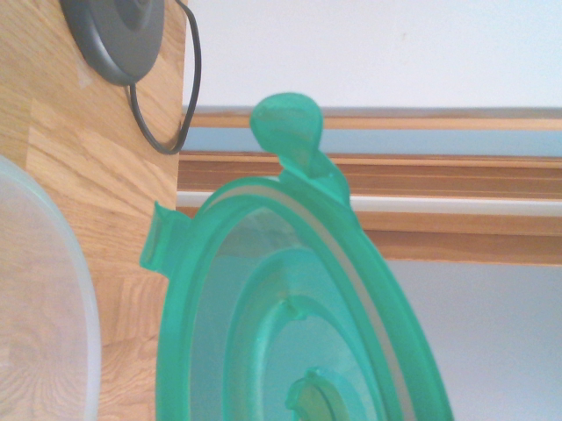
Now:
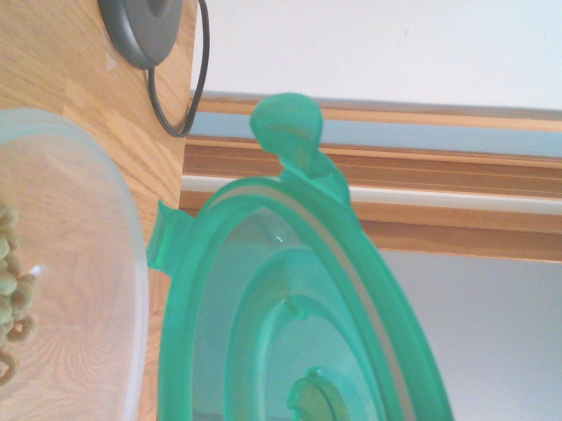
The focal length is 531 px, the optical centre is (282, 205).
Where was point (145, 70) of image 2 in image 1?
[126, 86]
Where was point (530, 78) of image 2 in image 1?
[541, 76]
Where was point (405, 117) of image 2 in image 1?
[413, 123]
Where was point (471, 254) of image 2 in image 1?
[495, 261]
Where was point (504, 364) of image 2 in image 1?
[536, 374]
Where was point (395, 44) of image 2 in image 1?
[396, 48]
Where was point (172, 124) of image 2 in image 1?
[162, 142]
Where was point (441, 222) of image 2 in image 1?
[462, 229]
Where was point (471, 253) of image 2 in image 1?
[496, 259]
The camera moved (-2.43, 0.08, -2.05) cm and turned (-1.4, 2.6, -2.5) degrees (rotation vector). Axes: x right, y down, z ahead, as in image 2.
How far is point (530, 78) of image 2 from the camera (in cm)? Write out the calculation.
In image 1: (541, 76)
Lens distortion: small
Without the rotation = (541, 76) rotated by (1.4, -2.6, 2.5) degrees = (519, 76)
Disparity in x = 519 − 530 = -11 px
Pixels from centre = 519 − 282 = 237 px
Depth = (focal length × move right − pixels from centre × move ahead) / disparity = (531 × (-2.43) − 237 × (-2.05)) / (-11) = (-1290.33 − (-485.85)) / (-11) = -804.48 / (-11) = 73.1 cm
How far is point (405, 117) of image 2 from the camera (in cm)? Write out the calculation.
In image 1: (413, 123)
Lens distortion: small
Without the rotation = (413, 123) rotated by (1.4, -2.6, 2.5) degrees = (392, 116)
Disparity in x = 392 − 405 = -13 px
Pixels from centre = 392 − 282 = 110 px
Depth = (focal length × move right − pixels from centre × move ahead) / disparity = (531 × (-2.43) − 110 × (-2.05)) / (-13) = (-1290.33 − (-225.5)) / (-13) = -1064.83 / (-13) = 81.9 cm
